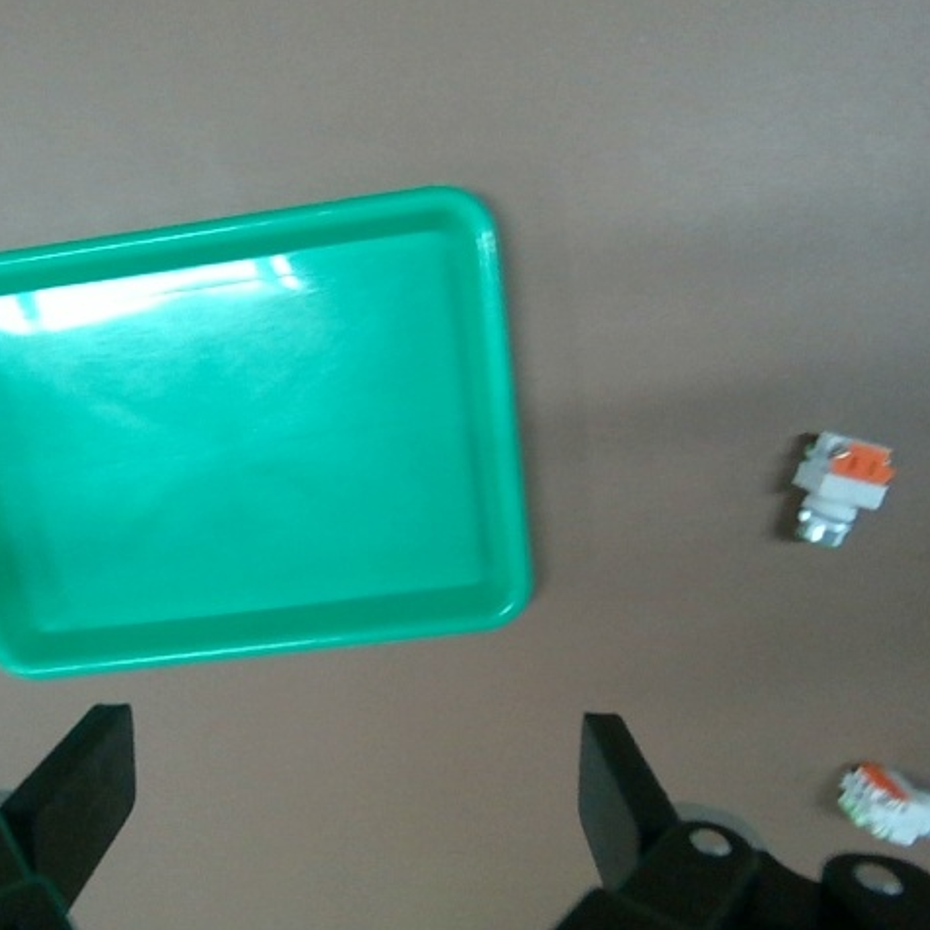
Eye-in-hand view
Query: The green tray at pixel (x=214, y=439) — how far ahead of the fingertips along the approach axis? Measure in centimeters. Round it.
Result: 29 cm
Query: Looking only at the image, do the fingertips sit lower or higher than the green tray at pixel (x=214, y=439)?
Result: lower
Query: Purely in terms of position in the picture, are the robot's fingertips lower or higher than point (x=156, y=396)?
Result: lower
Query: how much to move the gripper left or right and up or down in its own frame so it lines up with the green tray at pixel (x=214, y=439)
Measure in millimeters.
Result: left: 104 mm / up: 54 mm
